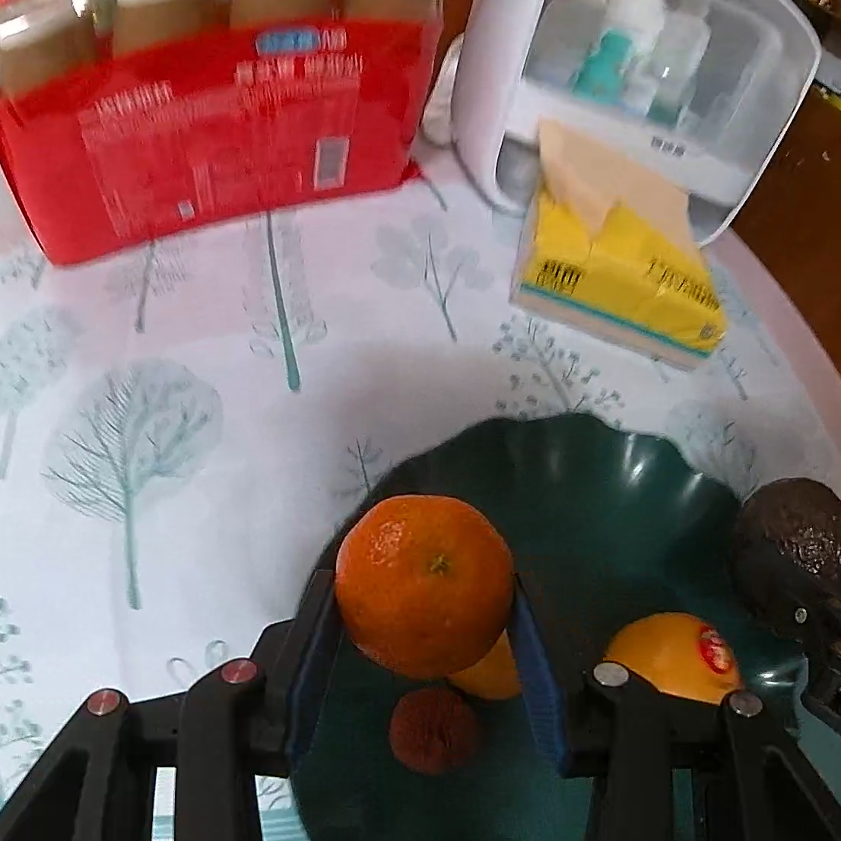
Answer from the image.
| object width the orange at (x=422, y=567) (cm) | 4.1 |
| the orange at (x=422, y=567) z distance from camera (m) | 0.097 |
